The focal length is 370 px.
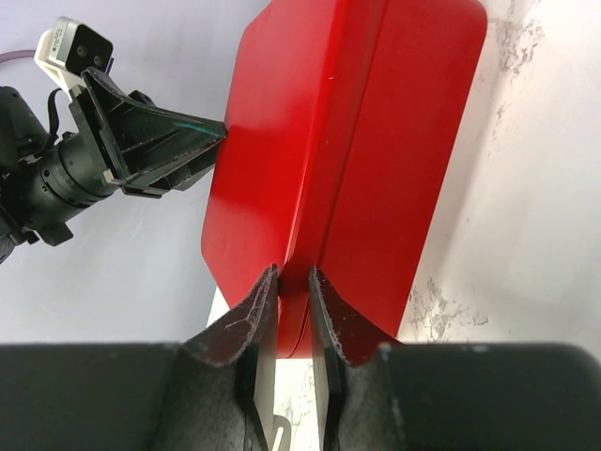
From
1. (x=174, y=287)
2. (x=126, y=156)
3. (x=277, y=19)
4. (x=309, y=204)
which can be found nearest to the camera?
(x=309, y=204)

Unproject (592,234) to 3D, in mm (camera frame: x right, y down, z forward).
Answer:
(90, 2, 112)

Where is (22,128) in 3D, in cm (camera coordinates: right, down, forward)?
(-23.4, -8.3, 30.7)

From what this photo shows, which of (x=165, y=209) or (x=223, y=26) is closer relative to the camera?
(x=223, y=26)

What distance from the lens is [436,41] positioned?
14.6 cm

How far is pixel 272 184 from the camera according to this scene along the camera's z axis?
0.549 ft

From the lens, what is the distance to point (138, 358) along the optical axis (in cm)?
3.3

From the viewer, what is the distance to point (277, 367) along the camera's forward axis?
291 millimetres

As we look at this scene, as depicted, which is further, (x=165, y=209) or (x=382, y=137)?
(x=165, y=209)

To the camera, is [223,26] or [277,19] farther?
[223,26]

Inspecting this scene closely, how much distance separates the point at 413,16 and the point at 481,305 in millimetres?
114

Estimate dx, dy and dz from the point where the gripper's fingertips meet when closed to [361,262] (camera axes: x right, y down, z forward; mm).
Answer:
(29, -5, 10)

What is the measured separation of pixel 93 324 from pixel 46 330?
0.191ft

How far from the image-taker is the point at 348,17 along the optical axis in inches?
5.08

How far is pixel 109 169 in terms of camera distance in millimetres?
275

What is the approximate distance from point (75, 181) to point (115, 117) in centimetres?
6.7

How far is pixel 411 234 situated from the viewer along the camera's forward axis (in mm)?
168

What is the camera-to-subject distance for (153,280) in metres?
0.530

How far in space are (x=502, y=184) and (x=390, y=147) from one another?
0.045 m

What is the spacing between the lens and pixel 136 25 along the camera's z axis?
403 mm

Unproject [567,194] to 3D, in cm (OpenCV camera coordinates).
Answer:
(8.9, -1.0, 12.0)

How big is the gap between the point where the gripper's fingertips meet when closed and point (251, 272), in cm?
3.6

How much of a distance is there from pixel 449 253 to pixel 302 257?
0.066 metres

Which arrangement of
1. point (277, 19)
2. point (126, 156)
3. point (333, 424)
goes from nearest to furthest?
point (333, 424) → point (277, 19) → point (126, 156)

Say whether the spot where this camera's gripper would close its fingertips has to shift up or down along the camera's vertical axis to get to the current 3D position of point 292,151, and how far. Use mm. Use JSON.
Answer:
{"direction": "up", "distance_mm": 51}

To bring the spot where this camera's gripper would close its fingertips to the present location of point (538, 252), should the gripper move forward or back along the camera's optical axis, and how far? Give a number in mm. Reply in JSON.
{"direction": "back", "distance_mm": 24}

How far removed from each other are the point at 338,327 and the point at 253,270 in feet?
0.312
